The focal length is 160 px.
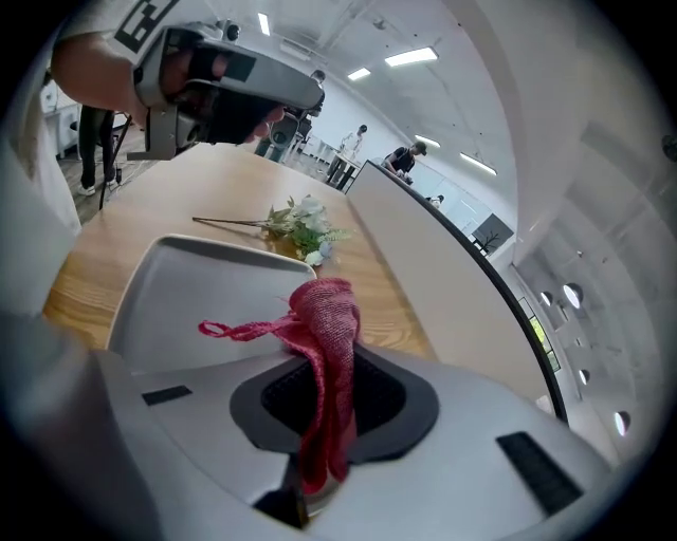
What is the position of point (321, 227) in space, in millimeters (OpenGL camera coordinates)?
(-42, 86, -348)

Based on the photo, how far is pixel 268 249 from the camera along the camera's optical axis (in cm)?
32.5

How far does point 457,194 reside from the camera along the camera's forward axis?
3.984 meters

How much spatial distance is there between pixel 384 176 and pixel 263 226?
2.048 feet

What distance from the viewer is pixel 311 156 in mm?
4490

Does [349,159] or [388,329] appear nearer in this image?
[388,329]

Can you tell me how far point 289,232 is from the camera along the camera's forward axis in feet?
1.184

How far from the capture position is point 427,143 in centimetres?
423.3

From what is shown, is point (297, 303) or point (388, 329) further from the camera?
point (388, 329)

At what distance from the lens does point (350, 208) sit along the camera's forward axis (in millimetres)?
808

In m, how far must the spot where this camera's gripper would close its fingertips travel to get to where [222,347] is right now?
0.093

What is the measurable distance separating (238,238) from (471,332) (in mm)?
602

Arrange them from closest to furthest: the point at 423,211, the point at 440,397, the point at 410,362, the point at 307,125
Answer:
the point at 440,397
the point at 410,362
the point at 423,211
the point at 307,125

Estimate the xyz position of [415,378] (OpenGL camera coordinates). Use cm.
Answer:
(3.3, -5.0, -5.9)

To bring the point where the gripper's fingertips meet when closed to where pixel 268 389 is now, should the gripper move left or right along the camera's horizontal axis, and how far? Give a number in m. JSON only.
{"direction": "left", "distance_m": 0.024}

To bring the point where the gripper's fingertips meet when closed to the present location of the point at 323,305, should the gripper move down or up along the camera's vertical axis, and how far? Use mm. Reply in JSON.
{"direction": "up", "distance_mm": 28}

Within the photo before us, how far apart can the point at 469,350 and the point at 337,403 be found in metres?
0.441

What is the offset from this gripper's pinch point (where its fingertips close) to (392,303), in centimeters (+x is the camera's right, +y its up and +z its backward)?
(16.2, -5.7, -34.3)

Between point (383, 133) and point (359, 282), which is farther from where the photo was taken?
point (383, 133)

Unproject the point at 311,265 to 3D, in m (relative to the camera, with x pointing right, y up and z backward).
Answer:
(-0.058, 0.001, -0.324)

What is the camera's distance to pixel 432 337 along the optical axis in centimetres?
42.1

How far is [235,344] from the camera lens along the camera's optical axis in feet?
0.381

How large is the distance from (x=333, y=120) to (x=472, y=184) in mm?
4707

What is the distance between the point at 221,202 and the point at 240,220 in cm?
8.1

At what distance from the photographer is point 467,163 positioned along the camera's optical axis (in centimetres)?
365.0

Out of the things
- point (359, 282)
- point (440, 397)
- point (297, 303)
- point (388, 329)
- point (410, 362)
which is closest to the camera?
point (440, 397)

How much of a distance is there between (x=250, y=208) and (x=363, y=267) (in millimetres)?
363
